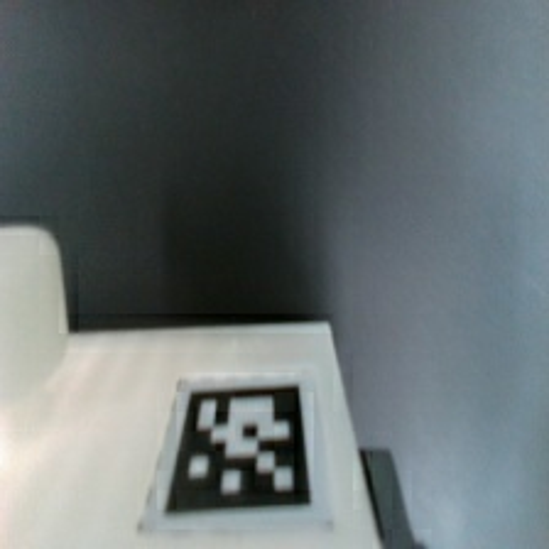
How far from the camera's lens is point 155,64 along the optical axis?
0.083 metres

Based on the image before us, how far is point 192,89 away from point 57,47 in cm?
2.8

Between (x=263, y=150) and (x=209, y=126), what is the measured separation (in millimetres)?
12

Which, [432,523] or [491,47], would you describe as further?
[432,523]

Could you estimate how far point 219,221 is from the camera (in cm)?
8.9

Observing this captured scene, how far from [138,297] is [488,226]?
8.3 cm

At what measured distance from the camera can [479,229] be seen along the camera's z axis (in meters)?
0.090

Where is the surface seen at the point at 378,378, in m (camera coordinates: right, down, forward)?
(0.025, 0.015, 0.097)

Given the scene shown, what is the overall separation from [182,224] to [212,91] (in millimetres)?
18

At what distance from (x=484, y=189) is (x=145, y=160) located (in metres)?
0.077

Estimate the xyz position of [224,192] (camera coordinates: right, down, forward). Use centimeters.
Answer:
(-1.2, -1.0, 8.8)

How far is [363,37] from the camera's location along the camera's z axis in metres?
0.083

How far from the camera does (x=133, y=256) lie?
0.298 ft

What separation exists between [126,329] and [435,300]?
7.5cm

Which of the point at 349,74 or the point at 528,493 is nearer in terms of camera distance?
the point at 349,74

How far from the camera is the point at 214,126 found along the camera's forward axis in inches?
3.36

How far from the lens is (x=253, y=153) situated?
8.7 centimetres

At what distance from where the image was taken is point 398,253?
0.091 m

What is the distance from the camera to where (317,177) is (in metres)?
0.088

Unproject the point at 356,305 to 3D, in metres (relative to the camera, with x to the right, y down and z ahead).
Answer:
(0.019, 0.005, 0.094)
